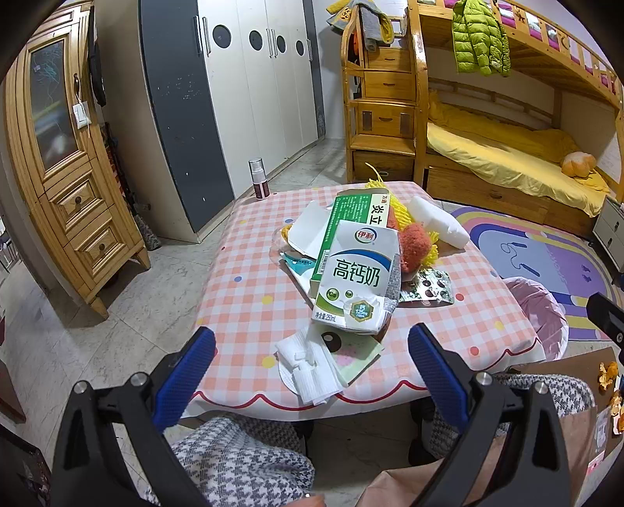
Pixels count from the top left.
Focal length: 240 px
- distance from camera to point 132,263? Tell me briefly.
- That's 113.6 cm.
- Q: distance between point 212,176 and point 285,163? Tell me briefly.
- Straight line: 87.0 cm.
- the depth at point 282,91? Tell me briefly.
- 155.9 cm.
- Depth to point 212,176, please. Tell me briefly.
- Roughly 116.2 cm from the viewpoint.
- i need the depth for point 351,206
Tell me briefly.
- Its depth is about 31.1 cm.
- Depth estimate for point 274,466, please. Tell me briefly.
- I'd estimate 16.0 cm.
